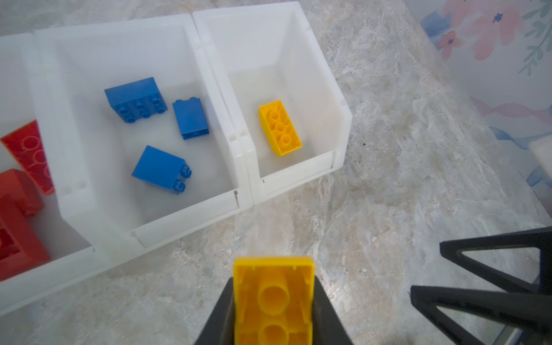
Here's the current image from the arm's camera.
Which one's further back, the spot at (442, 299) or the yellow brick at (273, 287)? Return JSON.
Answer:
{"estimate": "spot at (442, 299)"}
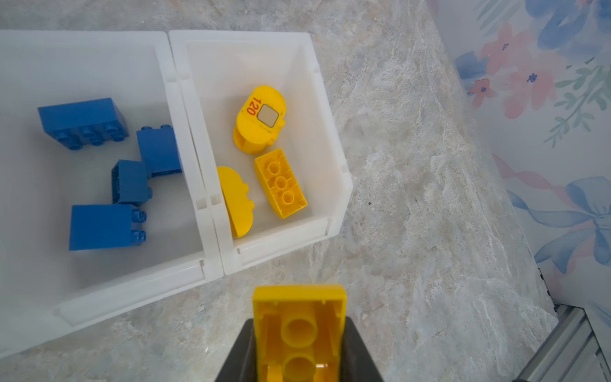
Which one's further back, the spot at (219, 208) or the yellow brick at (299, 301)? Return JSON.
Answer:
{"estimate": "spot at (219, 208)"}
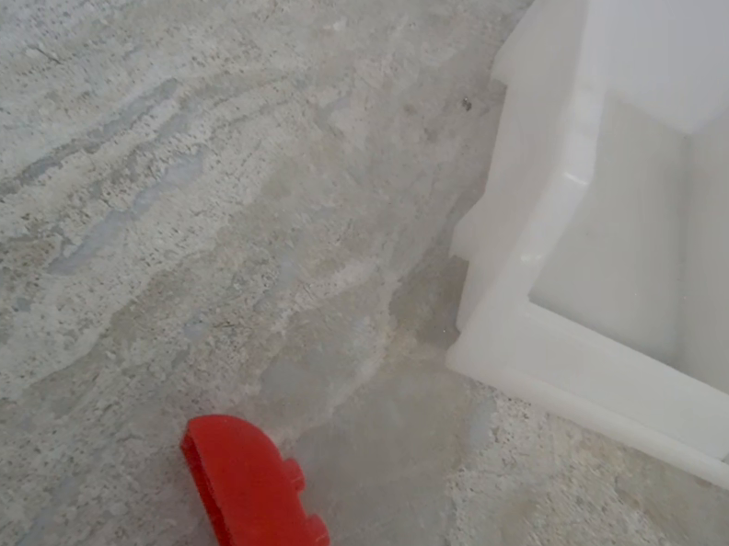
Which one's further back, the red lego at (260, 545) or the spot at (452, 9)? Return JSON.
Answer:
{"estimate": "spot at (452, 9)"}
